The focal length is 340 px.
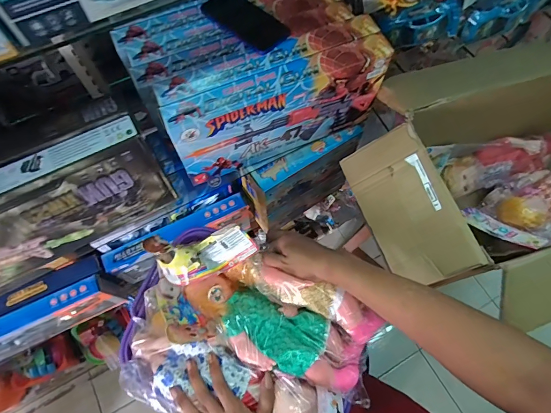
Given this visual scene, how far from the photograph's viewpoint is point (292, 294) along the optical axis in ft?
1.721

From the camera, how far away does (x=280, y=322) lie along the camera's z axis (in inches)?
21.72

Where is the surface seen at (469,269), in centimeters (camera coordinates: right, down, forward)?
(28.2, 9.1, 50.0)

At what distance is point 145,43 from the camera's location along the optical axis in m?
0.593

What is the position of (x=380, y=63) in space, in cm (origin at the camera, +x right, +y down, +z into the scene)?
(18.5, -25.2, 60.8)

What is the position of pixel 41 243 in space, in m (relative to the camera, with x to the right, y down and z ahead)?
(-0.392, 0.062, 0.577)

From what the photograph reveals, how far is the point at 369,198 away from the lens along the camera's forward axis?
23.14 inches

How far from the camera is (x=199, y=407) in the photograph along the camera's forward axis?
1.638 feet

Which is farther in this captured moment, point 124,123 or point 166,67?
point 166,67

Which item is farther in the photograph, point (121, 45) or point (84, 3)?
point (121, 45)

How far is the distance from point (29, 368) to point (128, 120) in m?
1.040

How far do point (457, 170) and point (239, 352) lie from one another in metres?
0.644

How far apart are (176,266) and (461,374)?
41.7 centimetres

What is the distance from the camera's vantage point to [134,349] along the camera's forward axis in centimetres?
55.9

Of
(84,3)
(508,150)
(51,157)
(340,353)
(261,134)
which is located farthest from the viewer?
(508,150)

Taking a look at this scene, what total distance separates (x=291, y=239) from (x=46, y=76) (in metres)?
0.626

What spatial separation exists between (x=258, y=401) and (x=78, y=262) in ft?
1.725

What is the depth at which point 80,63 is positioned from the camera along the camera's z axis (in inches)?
25.29

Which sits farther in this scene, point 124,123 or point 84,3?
point 124,123

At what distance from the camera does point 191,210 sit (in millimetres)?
841

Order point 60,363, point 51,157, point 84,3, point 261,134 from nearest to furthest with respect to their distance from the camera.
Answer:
point 84,3 < point 51,157 < point 261,134 < point 60,363

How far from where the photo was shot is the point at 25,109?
0.815 metres

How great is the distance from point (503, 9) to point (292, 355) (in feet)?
2.455
